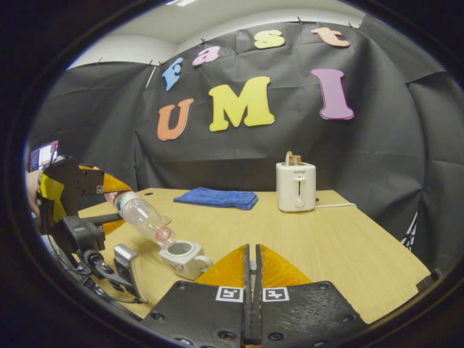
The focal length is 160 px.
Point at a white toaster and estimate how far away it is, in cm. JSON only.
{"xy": [295, 177], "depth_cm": 47.6}
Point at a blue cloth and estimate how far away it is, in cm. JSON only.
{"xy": [207, 197], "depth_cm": 66.1}
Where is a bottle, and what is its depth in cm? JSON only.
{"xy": [138, 213], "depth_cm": 20.7}
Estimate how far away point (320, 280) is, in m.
0.191
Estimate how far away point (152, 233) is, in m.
0.204
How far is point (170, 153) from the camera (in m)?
0.968
